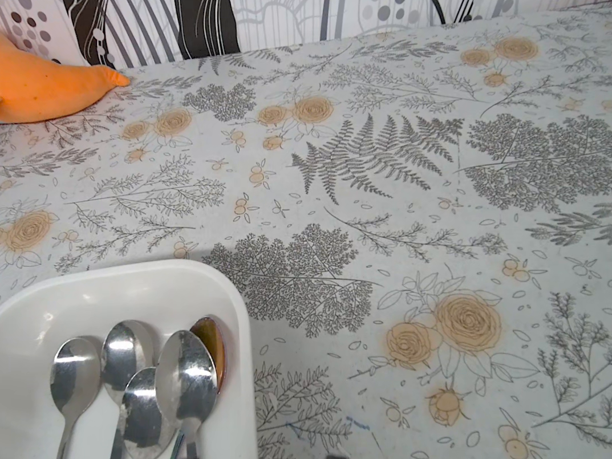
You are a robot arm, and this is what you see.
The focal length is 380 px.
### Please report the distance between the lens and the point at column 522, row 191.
31.6 cm.

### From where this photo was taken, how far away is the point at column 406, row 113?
37.9 cm or so.

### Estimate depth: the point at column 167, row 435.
Around 20.6 cm.

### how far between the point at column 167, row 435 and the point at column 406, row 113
The distance is about 32.2 cm.

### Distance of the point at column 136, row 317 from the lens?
23.5 cm from the camera.

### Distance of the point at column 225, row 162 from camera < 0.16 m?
no

